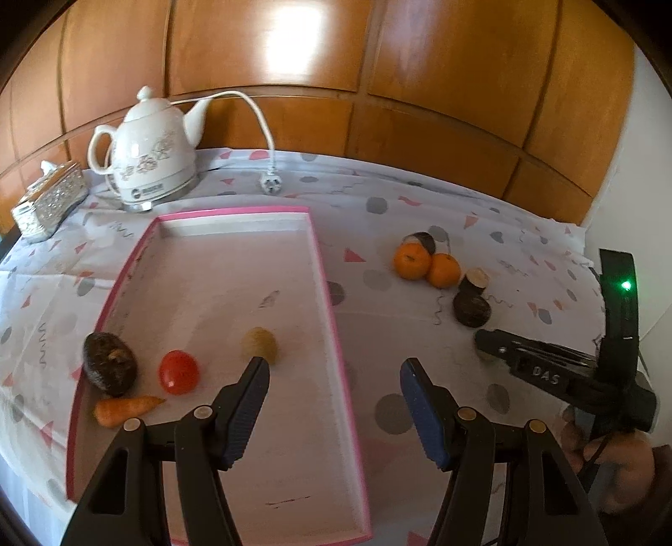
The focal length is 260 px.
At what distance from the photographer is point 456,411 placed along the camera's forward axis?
73 millimetres

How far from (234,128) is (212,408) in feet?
1.625

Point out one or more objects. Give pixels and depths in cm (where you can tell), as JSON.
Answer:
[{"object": "tan fruit", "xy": [259, 343], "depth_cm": 16.3}, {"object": "pink-rimmed tray", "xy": [297, 280], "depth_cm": 23.6}, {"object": "dark round fruit", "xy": [110, 363]}, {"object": "red tomato", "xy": [179, 372], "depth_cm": 13.8}, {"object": "silvery box", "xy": [51, 202]}, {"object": "carrot", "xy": [126, 410], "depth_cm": 11.5}]

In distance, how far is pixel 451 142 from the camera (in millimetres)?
416

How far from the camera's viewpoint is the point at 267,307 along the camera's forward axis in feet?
0.690

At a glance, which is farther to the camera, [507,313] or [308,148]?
[308,148]

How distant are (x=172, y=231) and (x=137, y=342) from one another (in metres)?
0.148

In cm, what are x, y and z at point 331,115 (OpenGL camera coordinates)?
(-0.4, 32.2, -39.0)

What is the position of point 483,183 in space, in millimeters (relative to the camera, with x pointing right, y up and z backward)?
(338, 246, -475)

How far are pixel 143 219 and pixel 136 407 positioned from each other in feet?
0.880

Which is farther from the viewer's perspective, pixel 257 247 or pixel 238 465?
pixel 257 247

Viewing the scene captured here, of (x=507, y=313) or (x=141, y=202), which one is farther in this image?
(x=141, y=202)

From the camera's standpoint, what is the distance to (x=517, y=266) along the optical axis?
34.4cm

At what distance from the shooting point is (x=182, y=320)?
18.8cm

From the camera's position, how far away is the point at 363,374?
0.184 metres

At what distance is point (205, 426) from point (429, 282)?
260 millimetres

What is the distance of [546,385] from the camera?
10.9cm

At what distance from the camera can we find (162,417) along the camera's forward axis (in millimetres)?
131
